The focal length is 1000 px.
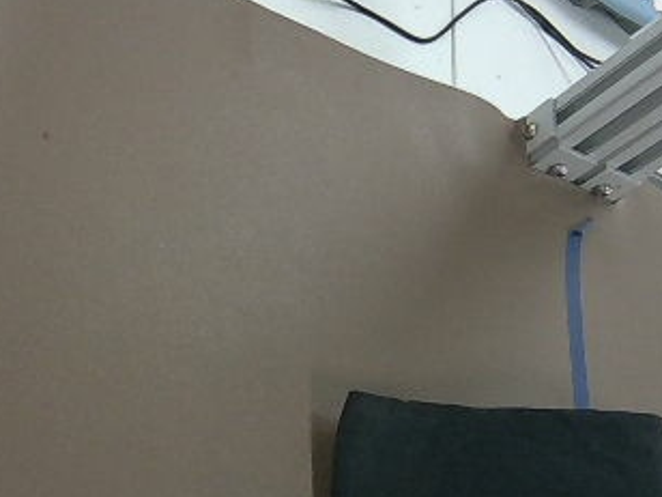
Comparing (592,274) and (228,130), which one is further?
(592,274)

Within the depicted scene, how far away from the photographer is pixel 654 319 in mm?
546

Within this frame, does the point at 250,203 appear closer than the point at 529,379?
Yes

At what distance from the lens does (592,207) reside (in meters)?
0.56

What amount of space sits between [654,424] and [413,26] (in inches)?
14.82

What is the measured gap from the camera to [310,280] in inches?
16.92

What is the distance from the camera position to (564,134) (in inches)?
20.46

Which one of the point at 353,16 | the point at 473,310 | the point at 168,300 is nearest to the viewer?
the point at 168,300

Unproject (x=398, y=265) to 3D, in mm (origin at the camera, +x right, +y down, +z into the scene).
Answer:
(31, 8, 461)

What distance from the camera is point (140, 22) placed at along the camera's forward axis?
441 mm

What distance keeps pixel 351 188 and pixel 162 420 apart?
0.15m

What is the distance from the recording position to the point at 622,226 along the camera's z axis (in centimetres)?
56.5

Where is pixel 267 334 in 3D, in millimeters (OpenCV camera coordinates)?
(-26, 35, 406)

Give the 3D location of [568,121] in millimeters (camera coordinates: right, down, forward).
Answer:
(121, -65, 518)

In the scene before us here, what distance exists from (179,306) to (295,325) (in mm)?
52

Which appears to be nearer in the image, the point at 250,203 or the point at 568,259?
the point at 250,203

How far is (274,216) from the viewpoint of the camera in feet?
1.43

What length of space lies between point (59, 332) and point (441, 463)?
6.68 inches

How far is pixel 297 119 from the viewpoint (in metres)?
0.47

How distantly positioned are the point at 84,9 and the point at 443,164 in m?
0.19

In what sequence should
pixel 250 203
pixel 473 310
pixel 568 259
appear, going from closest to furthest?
1. pixel 250 203
2. pixel 473 310
3. pixel 568 259

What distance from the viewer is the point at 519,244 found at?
1.680 ft

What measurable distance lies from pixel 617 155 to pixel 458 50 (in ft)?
0.78
